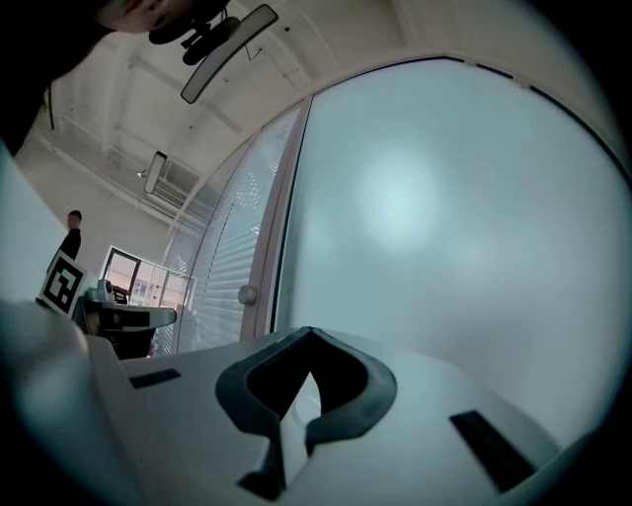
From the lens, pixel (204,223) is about 57.6 cm away.
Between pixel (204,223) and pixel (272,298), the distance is 60.0 cm.
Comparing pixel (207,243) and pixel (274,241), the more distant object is pixel (207,243).
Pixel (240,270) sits 28.3 cm from the camera.
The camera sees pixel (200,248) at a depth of 48.5 cm.
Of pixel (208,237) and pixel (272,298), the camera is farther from pixel (208,237).
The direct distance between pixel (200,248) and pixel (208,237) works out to 5.9 cm.
